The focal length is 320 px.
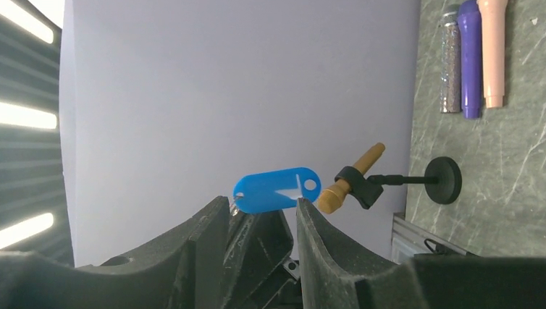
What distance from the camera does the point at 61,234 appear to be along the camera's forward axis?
291.2 cm

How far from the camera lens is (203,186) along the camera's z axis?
823 millimetres

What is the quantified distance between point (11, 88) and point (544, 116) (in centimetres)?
291.2

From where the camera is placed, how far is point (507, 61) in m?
0.570

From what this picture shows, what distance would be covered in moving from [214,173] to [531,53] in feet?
2.285

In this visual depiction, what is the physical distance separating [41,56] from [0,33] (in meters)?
0.439

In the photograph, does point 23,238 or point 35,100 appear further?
point 35,100

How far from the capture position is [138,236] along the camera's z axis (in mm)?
805

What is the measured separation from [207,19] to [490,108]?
66.9cm

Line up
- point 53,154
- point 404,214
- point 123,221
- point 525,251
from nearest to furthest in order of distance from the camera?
point 525,251, point 123,221, point 404,214, point 53,154

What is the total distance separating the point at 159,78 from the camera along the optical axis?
792 mm

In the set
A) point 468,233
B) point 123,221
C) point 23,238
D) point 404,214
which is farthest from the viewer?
point 23,238

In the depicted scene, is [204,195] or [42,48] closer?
[204,195]

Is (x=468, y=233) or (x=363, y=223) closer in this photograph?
(x=468, y=233)

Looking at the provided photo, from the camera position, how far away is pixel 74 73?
0.764 meters

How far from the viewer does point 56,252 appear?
9.166 ft

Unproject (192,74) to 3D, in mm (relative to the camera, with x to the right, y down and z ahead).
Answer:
(-204, -204, 803)

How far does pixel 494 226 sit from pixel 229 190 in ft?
1.936

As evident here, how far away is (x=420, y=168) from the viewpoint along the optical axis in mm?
816

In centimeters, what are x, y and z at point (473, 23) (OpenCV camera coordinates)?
(38.9, -25.5, 60.9)

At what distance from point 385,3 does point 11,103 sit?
2596mm

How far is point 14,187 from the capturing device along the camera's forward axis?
2358 millimetres

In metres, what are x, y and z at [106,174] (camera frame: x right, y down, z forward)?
(-0.419, 0.049, 0.787)
